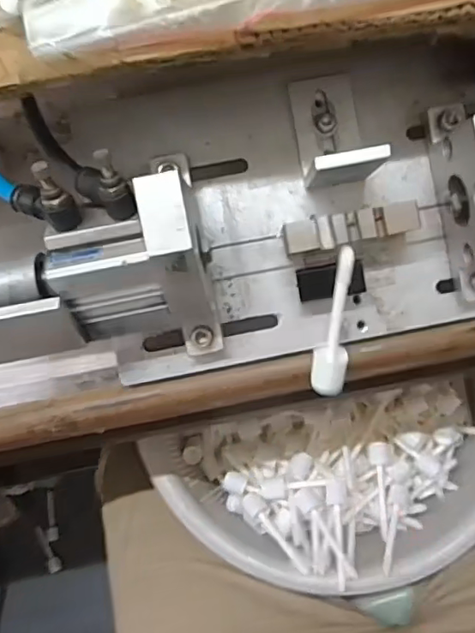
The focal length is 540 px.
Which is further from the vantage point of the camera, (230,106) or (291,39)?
(230,106)

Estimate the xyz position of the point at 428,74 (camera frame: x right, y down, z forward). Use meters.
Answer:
(0.113, -0.143, 0.299)

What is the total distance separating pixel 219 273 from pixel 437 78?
0.561 feet

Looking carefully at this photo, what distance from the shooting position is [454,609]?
0.424 metres

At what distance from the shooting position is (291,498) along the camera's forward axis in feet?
1.634

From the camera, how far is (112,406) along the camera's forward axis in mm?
324

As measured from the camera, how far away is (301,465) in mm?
495

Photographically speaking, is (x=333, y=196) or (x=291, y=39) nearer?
(x=291, y=39)

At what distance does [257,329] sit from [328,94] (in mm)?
139

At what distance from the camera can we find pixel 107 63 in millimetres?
221

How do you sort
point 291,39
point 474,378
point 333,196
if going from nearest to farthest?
point 291,39 → point 333,196 → point 474,378

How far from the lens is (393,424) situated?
507 mm

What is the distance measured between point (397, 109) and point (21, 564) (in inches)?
39.05

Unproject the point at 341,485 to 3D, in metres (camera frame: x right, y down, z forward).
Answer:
(0.094, 0.144, 0.487)

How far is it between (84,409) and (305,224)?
0.542ft

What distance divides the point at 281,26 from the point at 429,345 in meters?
0.196

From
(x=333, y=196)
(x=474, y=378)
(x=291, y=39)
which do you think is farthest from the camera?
(x=474, y=378)

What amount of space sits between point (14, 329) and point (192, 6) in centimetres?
16.4

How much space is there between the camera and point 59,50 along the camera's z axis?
217 millimetres

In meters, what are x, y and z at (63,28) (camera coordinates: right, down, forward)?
(-0.070, -0.118, 0.217)

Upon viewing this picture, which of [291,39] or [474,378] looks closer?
[291,39]

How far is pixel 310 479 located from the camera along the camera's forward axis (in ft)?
1.633

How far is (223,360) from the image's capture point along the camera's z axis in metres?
0.315
